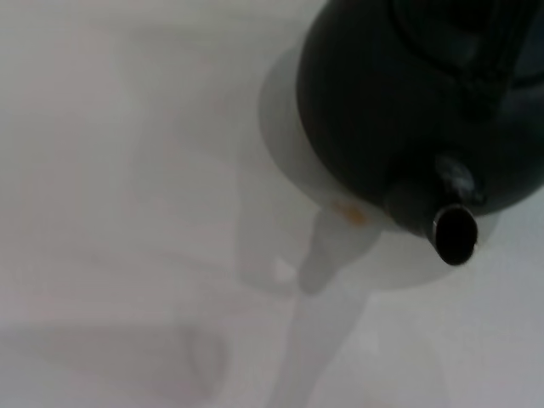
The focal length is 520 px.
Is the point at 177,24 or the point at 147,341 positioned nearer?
the point at 147,341

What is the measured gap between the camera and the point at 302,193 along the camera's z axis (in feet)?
0.852

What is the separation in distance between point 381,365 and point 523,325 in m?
0.069

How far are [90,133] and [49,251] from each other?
6.6 centimetres

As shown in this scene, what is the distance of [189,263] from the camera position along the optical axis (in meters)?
0.238

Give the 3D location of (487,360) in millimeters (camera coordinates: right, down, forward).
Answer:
(96, 67, 227)

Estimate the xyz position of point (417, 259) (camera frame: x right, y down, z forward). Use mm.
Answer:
(72, 25, 247)

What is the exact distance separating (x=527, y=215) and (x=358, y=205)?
85 millimetres

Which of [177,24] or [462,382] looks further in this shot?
[177,24]

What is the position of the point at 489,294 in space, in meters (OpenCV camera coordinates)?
(0.103, 0.041, 0.242)

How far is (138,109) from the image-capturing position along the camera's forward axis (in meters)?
0.277

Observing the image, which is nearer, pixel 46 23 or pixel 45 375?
pixel 45 375

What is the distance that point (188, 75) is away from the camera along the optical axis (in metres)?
0.291

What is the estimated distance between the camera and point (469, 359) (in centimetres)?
22.7

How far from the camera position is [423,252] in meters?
0.249

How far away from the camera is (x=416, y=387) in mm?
220

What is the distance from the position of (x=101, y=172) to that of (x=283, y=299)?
0.360 ft

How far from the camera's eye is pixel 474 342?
0.231 metres

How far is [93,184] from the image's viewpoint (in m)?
0.254

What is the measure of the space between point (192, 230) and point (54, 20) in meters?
0.157

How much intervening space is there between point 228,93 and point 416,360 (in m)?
0.167
